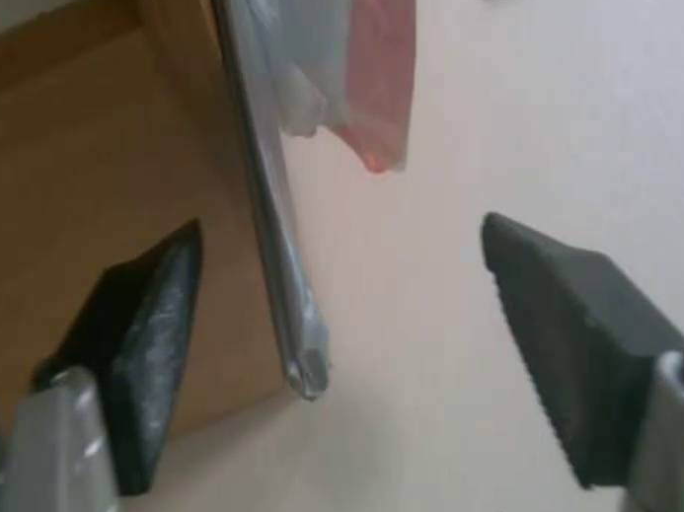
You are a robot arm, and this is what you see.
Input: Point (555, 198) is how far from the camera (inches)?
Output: Maybe 16.3 in.
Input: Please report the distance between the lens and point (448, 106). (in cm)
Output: Looks like 44.3 cm.
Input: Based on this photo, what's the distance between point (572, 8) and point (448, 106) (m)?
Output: ~0.140 m
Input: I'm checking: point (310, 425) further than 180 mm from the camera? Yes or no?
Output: Yes
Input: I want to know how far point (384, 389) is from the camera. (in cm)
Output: Estimated at 39.1 cm.
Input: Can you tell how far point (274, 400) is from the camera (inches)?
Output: Somewhere near 15.6 in.
